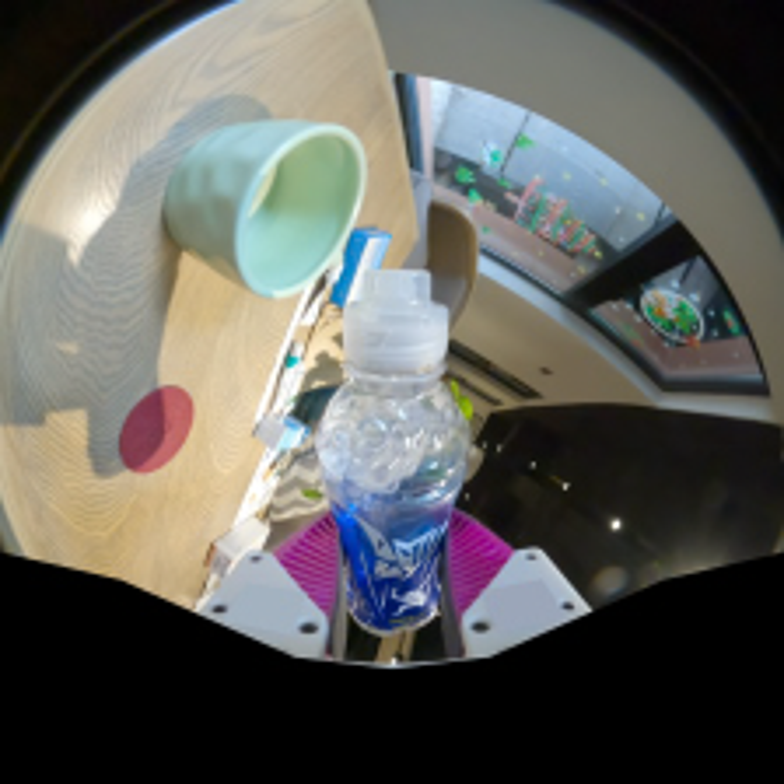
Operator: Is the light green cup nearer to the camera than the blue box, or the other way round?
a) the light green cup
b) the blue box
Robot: a
